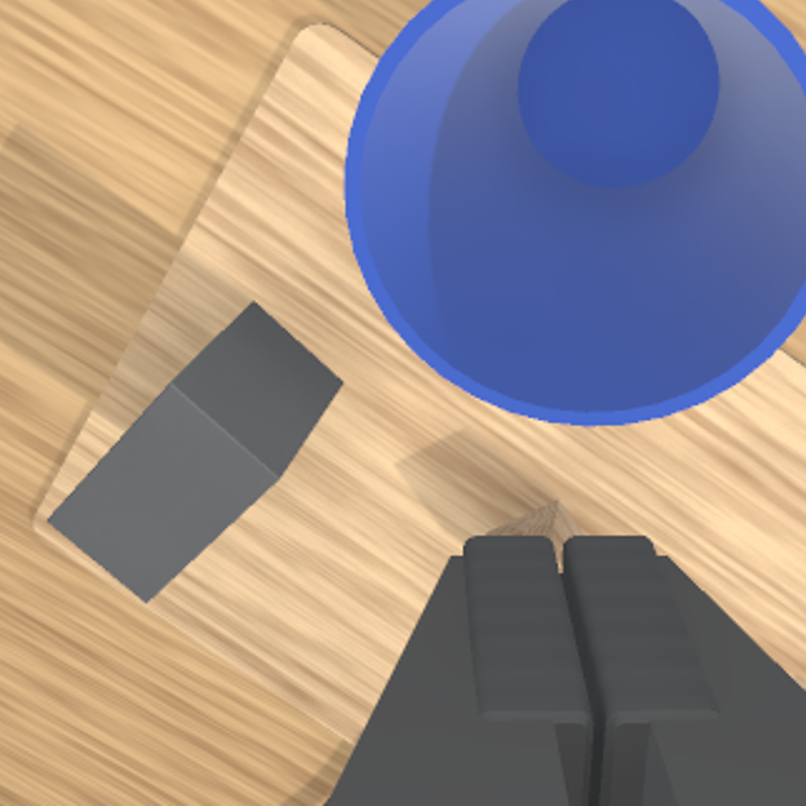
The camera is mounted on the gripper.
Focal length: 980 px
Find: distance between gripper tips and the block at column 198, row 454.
20.8 centimeters
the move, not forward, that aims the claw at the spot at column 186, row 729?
left by 11.4 centimeters / down by 24.8 centimeters
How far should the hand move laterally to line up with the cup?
right by 3.6 centimeters
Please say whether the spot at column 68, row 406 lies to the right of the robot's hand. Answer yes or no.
no
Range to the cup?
27.1 centimeters
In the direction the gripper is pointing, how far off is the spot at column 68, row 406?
26.2 centimeters
